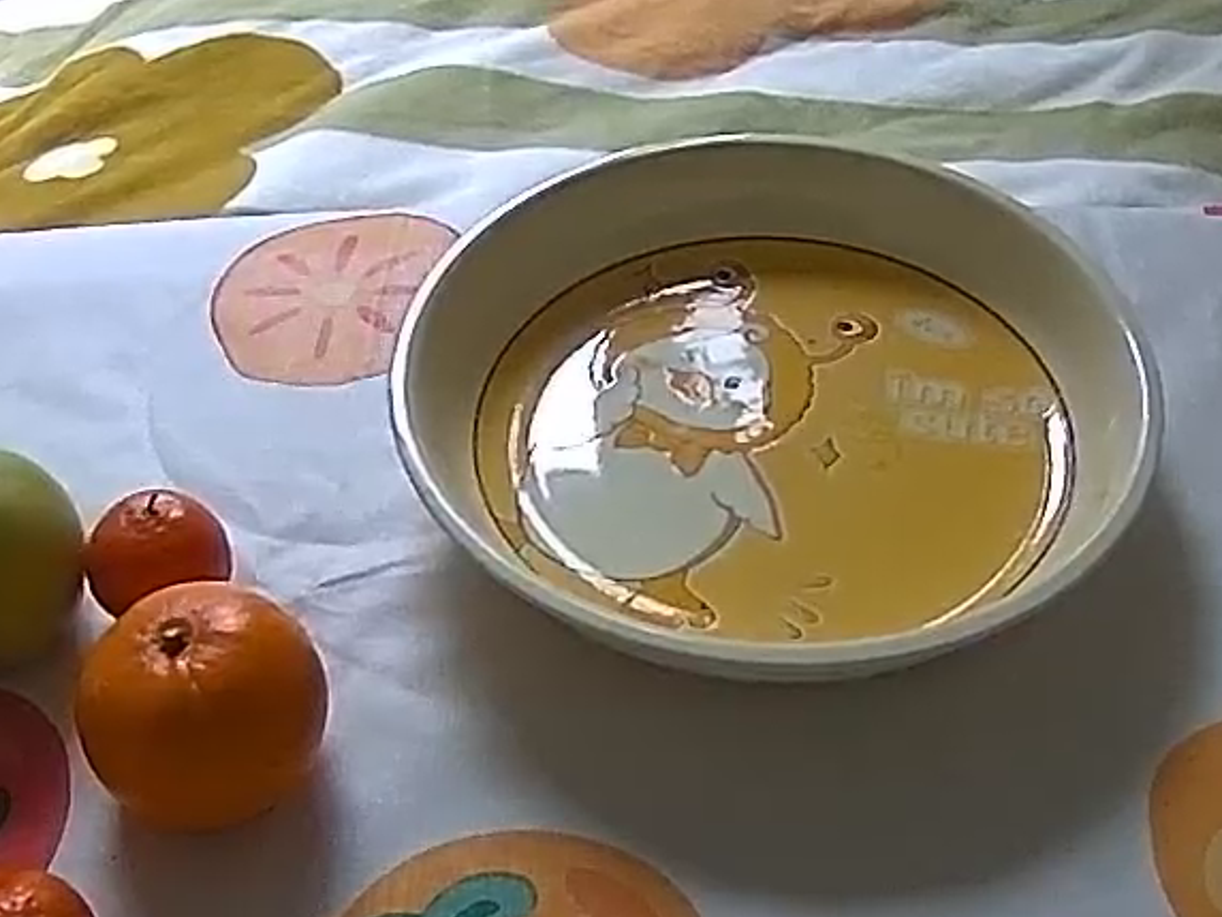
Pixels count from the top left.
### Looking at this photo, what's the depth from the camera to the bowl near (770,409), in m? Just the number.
0.436

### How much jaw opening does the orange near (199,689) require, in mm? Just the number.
57

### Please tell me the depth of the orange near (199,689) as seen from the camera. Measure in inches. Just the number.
13.3

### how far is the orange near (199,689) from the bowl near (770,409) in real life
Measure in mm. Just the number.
180

